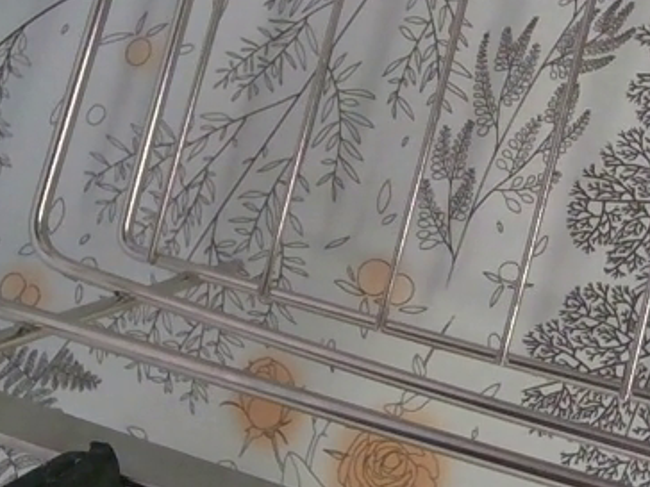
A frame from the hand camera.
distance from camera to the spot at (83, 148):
24.2 cm.
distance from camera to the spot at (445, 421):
20.5 cm.
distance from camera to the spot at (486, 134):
20.5 cm.
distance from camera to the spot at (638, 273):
19.1 cm.
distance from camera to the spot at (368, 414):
21.1 cm.
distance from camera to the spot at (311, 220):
21.9 cm.
